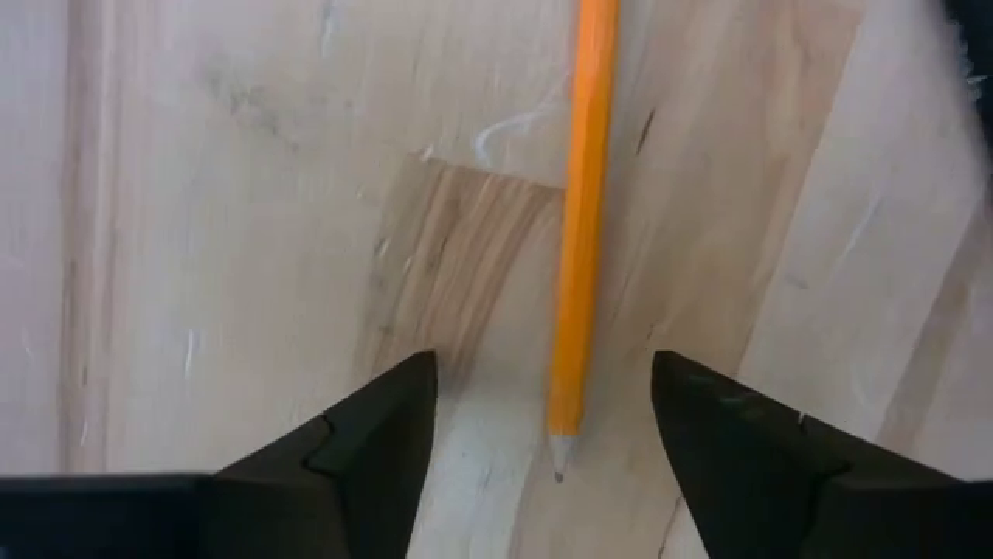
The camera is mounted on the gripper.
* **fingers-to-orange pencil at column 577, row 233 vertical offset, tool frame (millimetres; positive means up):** 30
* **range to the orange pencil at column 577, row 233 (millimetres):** 101
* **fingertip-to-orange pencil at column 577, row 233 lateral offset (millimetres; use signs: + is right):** 5
